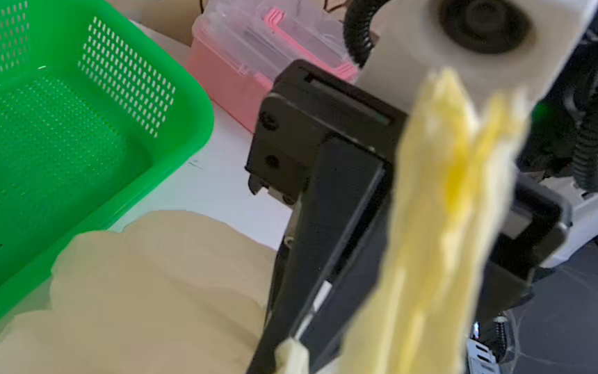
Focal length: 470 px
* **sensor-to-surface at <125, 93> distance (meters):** 0.506
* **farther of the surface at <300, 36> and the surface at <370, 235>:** surface at <300, 36>
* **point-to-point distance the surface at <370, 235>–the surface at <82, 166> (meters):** 0.408
